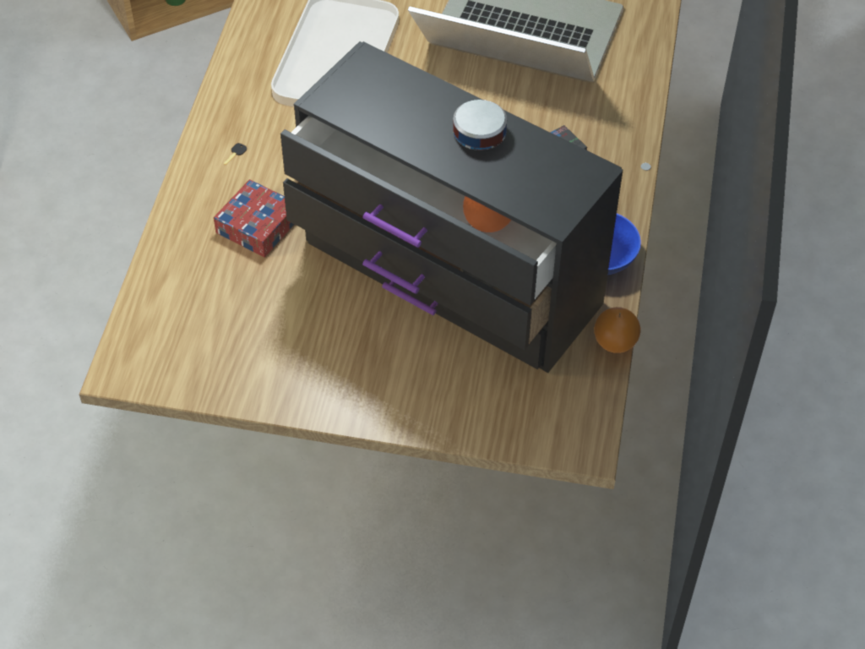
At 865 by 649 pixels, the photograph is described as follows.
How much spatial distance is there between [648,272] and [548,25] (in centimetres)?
72.2

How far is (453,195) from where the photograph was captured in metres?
2.591

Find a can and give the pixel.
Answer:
(480, 124)

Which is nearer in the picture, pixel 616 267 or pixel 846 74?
pixel 616 267

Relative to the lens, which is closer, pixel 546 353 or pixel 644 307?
pixel 546 353

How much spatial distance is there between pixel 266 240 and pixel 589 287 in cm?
58.0

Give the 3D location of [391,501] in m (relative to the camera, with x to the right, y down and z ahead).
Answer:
(-0.084, 0.365, 3.265)

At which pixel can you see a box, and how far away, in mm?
(253, 218), 2809 mm

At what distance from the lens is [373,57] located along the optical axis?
103.65 inches

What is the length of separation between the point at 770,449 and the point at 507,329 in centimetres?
104.3

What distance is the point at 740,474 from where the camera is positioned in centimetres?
330.9

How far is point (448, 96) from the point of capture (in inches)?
101.51

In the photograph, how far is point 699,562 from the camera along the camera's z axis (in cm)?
266.7

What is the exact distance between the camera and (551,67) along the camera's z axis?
3.055 metres

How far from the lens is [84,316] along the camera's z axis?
3.552 m

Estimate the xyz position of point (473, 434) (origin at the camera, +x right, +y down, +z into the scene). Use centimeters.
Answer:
(6.7, 18.0, 258.6)

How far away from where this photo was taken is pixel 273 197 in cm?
284.0

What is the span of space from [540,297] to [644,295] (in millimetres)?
1136
